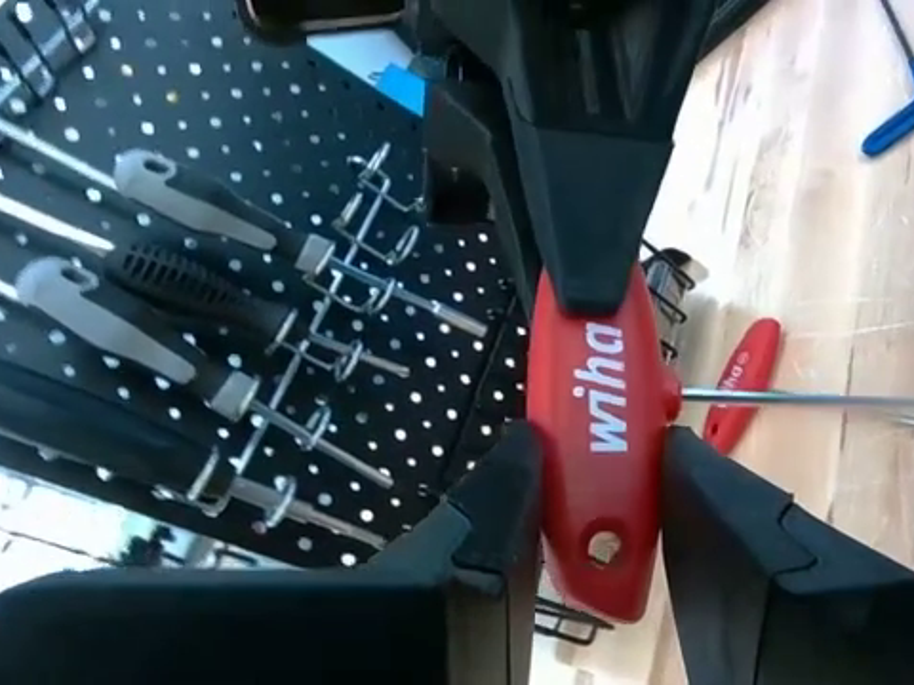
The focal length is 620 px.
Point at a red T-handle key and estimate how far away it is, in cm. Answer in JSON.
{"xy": [600, 379], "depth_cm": 9.9}
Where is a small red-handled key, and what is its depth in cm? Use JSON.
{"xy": [749, 371], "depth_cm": 32.5}
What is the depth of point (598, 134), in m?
0.109
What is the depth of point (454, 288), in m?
0.420
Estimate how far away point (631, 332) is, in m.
0.103
